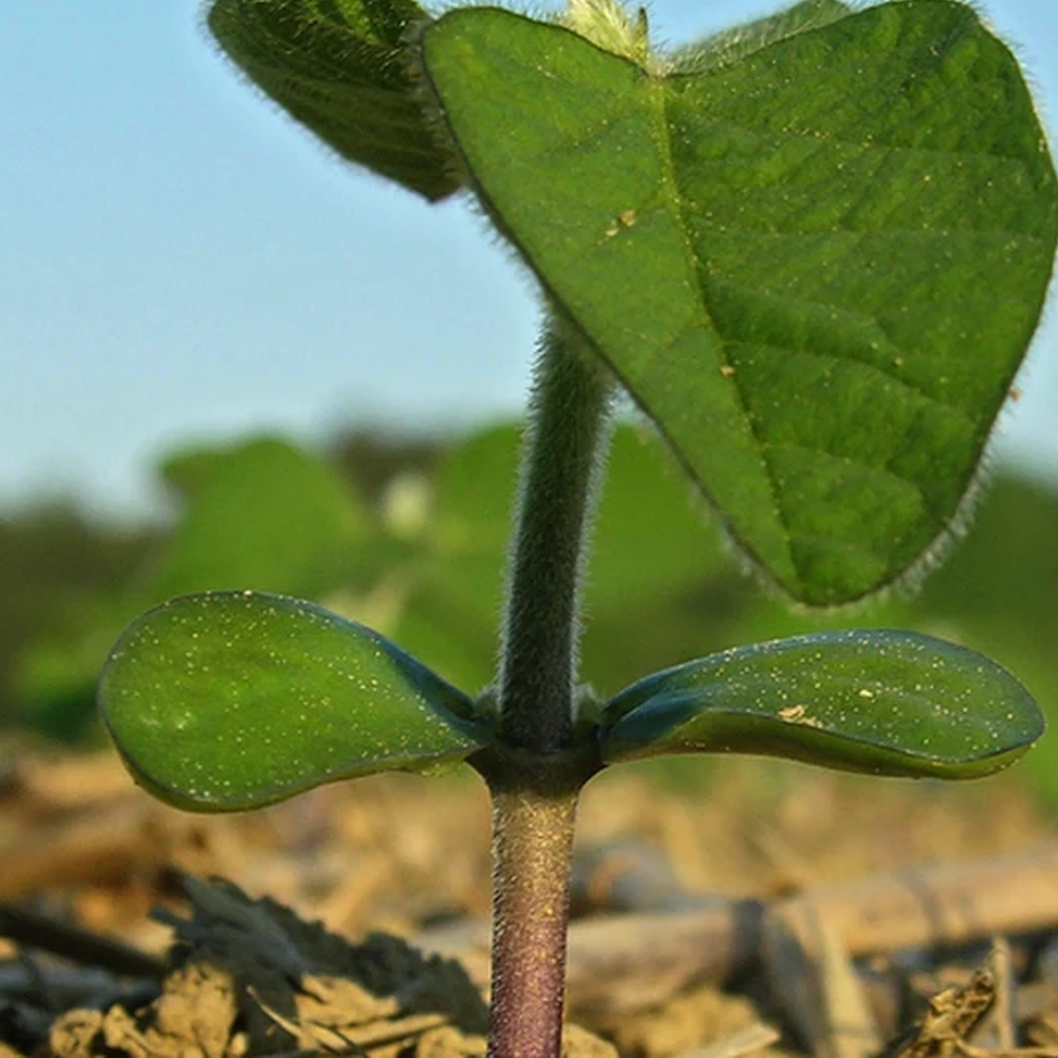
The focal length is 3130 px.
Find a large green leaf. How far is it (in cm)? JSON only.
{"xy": [780, 254], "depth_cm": 13.0}
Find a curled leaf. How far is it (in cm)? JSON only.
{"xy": [835, 705], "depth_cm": 14.7}
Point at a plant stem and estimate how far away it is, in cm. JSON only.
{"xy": [552, 546], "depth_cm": 15.3}
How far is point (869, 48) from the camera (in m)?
0.137
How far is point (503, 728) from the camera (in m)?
0.154
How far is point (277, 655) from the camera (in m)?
0.150
